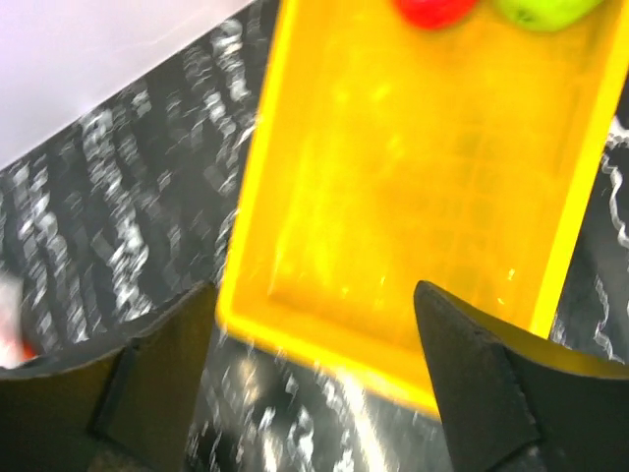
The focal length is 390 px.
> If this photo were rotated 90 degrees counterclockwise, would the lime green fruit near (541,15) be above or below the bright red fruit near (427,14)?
above
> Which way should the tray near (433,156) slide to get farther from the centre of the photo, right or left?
right
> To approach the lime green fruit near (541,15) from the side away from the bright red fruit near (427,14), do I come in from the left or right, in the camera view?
right
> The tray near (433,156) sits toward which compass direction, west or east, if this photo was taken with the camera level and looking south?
west
